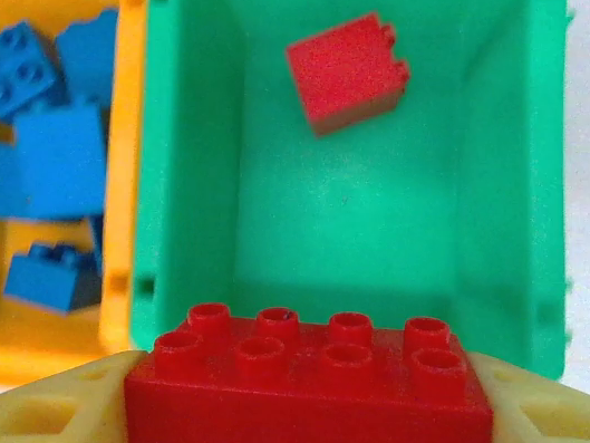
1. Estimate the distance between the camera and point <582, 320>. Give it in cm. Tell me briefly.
The depth of point <582, 320> is 18.5 cm.
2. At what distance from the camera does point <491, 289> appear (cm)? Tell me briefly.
The camera sees point <491, 289> at a depth of 14.3 cm.
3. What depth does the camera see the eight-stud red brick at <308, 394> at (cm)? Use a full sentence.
The distance between the lens and the eight-stud red brick at <308, 394> is 7.1 cm.
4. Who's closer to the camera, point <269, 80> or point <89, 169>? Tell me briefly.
Depth-wise, of point <269, 80> and point <89, 169>, the nearer is point <89, 169>.
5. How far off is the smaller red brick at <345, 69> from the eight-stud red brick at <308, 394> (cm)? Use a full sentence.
The segment joining the eight-stud red brick at <308, 394> and the smaller red brick at <345, 69> has a length of 13.1 cm.
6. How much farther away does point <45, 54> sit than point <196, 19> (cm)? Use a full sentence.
The difference in camera distance, point <45, 54> minus point <196, 19>, is 3.6 cm.
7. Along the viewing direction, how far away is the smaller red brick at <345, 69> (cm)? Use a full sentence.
The smaller red brick at <345, 69> sits 16.8 cm from the camera.
